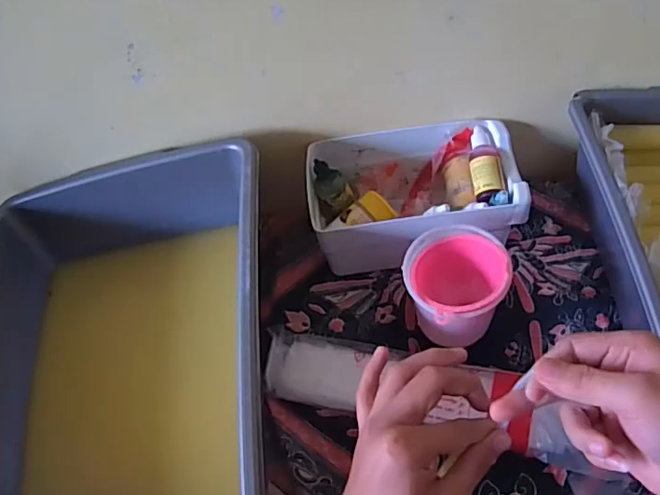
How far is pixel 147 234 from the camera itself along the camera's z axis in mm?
602

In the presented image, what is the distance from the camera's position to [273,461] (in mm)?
463

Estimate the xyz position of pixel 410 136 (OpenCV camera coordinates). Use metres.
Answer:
(0.078, -0.112, 0.559)

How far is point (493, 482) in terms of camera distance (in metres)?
0.435

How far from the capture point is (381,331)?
53.0 cm

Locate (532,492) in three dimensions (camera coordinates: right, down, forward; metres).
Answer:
(0.167, 0.202, 0.423)

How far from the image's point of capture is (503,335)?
50.6 centimetres

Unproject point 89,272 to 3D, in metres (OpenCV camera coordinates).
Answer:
(-0.275, 0.019, 0.613)

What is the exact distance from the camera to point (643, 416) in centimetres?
24.5

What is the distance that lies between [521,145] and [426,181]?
0.127 meters

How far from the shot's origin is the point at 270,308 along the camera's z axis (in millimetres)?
561

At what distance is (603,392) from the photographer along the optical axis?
26.0 cm

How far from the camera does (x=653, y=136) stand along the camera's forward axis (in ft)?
1.710
